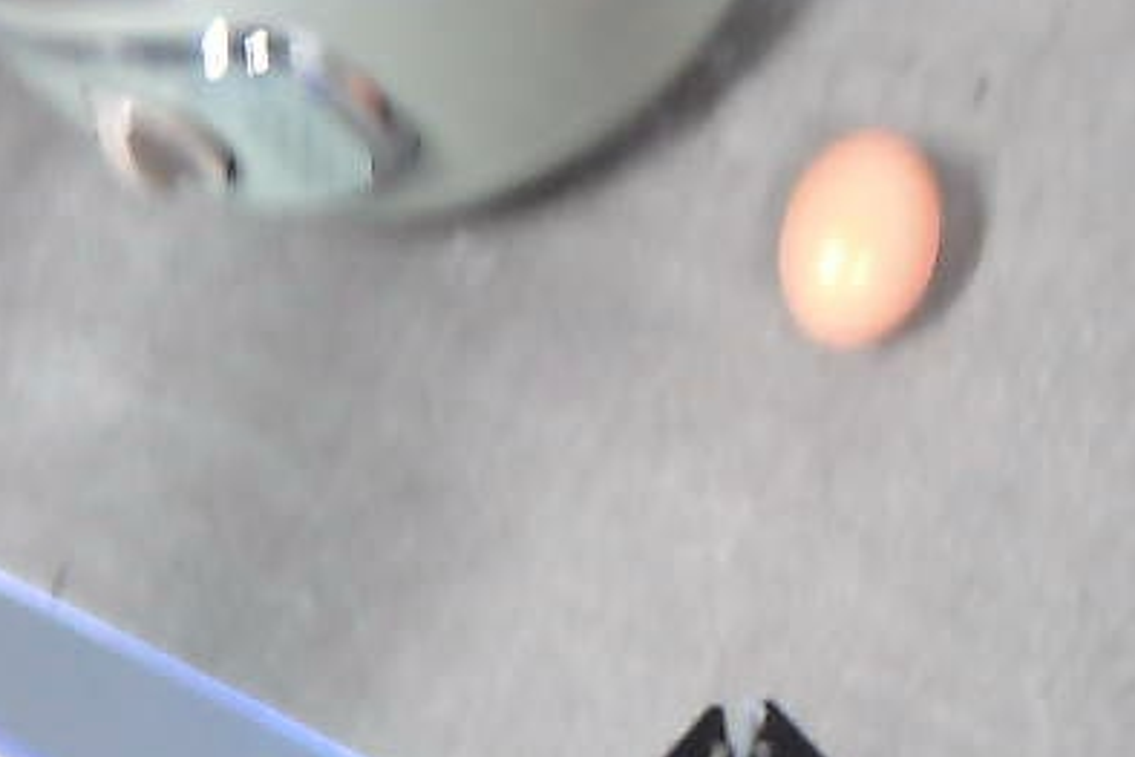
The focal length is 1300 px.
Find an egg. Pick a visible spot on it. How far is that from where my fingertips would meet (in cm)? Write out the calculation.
Where the fingertips would meet: pixel (742, 738), depth ~ 13.4 cm
Egg: pixel (865, 217), depth ~ 33.9 cm
Ahead = object depth - fingertip depth = 33.9 - 13.4 = 20.5 cm
Right of the fingertips ~ 3.2 cm
Down from the fingertips ~ -9.7 cm
Distance = sqrt(ahead**2 + right**2 + down**2) = sqrt(20.5**2 + 3.2**2 + (-9.7)**2) = 22.9 cm
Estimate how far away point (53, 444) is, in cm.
43.9
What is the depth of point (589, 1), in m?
0.336
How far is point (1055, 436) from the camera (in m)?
0.349
